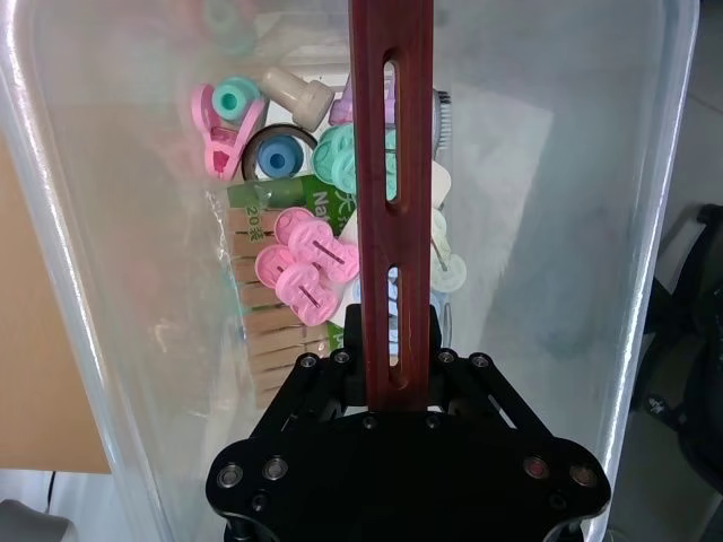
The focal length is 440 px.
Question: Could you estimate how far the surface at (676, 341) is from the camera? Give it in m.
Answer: Its depth is about 1.010 meters.

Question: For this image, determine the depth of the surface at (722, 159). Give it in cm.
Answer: I'd say 109.2 centimeters.

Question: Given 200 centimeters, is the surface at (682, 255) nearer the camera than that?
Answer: yes

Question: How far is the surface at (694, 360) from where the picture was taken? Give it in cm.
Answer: Its depth is about 82.3 centimeters.

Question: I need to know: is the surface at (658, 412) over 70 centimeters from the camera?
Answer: yes

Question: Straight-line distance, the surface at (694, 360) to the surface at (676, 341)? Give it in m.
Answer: 0.213 meters

